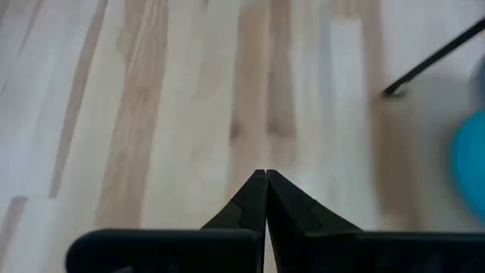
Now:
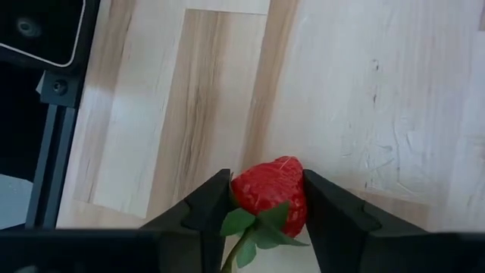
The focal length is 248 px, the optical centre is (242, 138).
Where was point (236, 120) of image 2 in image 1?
out of view
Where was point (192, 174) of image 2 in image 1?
out of view
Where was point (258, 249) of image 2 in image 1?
out of view
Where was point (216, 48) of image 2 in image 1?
out of view
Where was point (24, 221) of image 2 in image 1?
out of view
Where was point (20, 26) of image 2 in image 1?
out of view
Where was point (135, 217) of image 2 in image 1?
out of view
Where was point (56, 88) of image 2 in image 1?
out of view
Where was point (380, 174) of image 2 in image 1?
out of view
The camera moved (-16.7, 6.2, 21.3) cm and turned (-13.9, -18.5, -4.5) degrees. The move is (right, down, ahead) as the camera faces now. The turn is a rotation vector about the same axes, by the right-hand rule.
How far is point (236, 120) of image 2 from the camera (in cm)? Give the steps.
In image 1: out of view, so can't triangulate
Estimated depth: about 11.5 cm
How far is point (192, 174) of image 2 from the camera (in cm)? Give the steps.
In image 1: out of view, so can't triangulate
Estimated depth: about 11.9 cm
